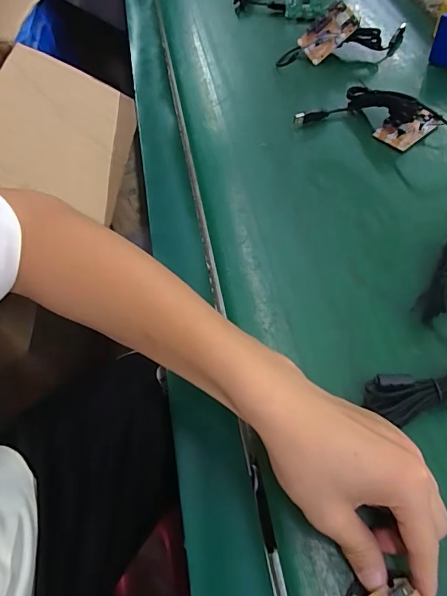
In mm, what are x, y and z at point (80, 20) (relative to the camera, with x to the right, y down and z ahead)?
(-359, -705, 1068)

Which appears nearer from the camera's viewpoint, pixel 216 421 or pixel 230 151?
pixel 216 421

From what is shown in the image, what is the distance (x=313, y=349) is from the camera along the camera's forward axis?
1.153 feet

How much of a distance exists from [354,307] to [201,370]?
17.2cm

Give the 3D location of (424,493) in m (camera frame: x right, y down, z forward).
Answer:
(0.109, 0.105, 0.224)

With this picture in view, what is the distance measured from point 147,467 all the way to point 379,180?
0.473 meters

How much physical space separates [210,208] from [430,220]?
23.3 centimetres

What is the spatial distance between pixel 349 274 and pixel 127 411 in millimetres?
381

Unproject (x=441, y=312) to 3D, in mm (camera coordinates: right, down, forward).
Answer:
(187, 12, 351)

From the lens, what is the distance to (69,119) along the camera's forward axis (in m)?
0.566

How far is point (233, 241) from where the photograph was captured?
1.406 ft

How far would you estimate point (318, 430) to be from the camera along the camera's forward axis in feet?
0.797

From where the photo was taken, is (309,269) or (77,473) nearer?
(309,269)

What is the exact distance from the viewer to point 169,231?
437 mm

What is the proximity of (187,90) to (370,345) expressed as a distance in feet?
1.489

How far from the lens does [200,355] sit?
0.267m

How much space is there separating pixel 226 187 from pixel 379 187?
0.170 meters

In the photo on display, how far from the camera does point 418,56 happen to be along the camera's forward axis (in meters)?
0.588

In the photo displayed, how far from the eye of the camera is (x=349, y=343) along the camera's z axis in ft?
1.159

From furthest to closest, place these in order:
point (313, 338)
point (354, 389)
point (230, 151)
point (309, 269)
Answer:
point (230, 151)
point (309, 269)
point (313, 338)
point (354, 389)

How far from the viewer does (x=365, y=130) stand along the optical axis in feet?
1.669

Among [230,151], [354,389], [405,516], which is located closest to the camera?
[405,516]

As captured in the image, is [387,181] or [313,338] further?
[387,181]
